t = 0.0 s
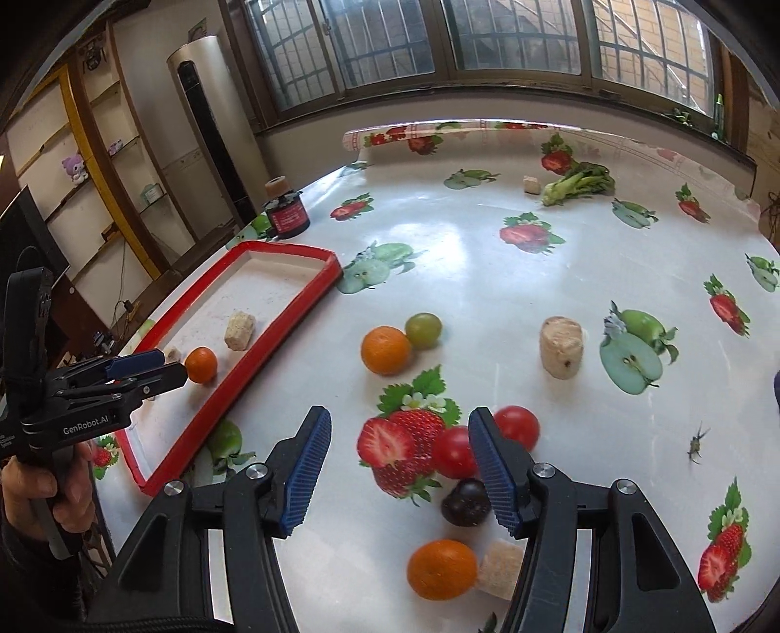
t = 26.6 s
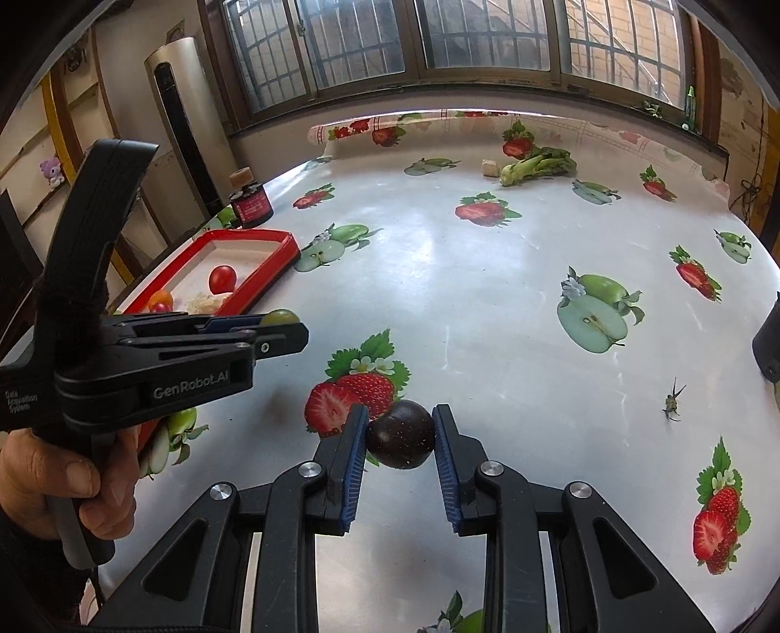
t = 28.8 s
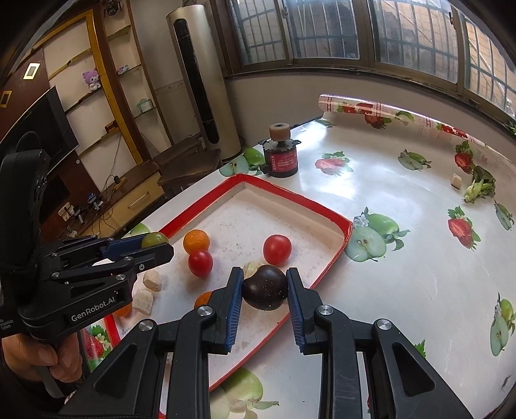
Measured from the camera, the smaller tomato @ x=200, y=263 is 21.4 cm away.
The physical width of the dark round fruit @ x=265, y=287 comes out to 2.8 cm.
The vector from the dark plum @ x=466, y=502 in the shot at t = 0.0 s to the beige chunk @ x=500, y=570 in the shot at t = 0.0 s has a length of 4.2 cm.
